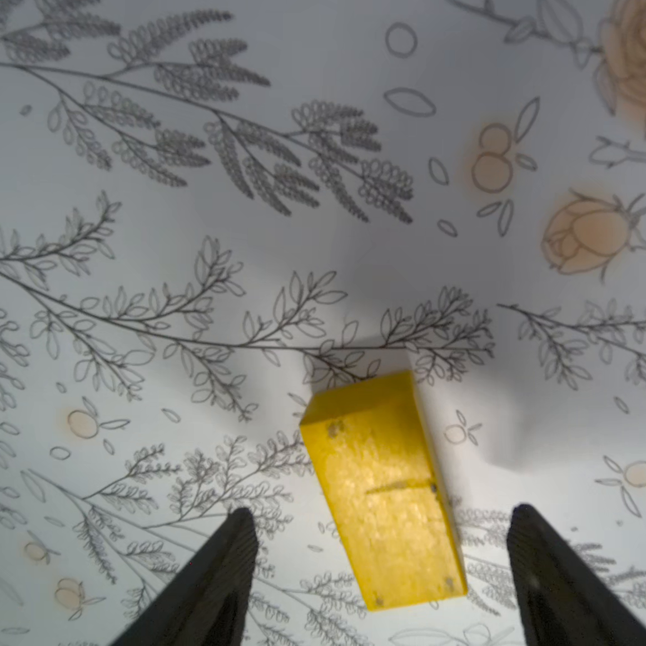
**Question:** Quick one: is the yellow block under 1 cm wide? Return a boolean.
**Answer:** False

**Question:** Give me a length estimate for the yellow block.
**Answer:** 6.0 cm.

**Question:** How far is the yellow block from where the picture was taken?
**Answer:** 9.2 cm.

